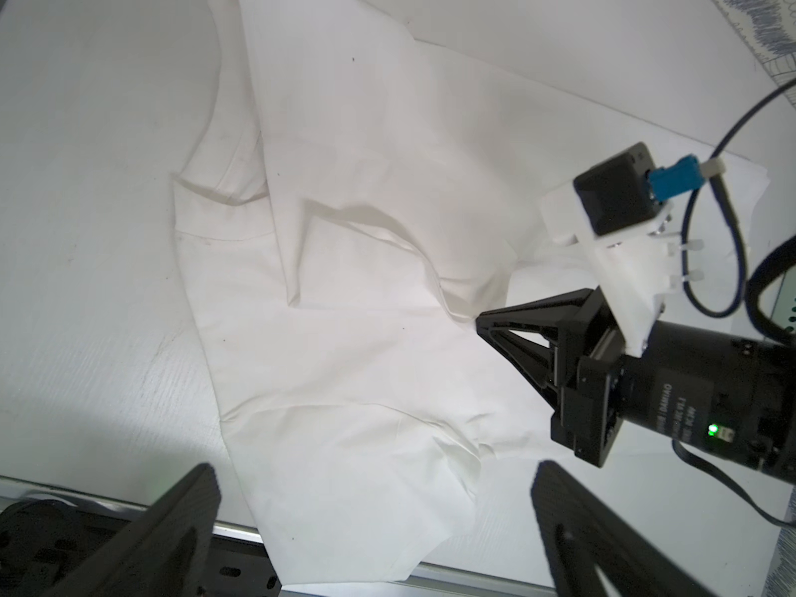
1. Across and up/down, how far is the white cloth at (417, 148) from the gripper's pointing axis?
37 mm to the right; 59 mm up
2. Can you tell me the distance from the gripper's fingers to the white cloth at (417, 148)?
271 mm
